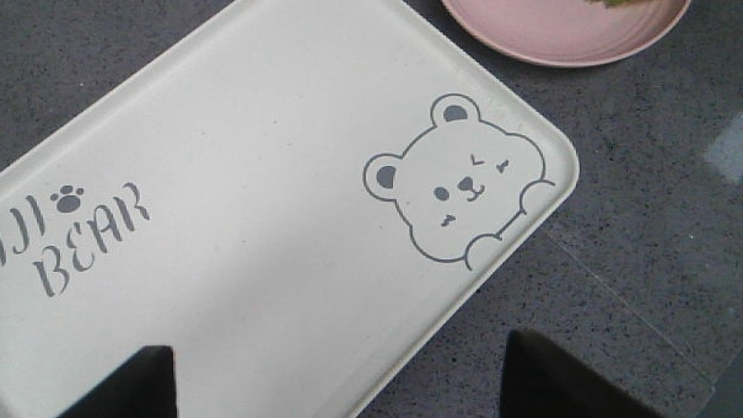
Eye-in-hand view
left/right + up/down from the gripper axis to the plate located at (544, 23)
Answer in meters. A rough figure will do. 0.16 m to the right; 0.04 m up.
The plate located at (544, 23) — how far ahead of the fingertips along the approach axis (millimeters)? Approx. 376 mm.
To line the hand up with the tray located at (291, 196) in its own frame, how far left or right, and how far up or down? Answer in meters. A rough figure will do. 0.02 m to the left; 0.06 m down.
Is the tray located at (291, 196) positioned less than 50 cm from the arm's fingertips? Yes.
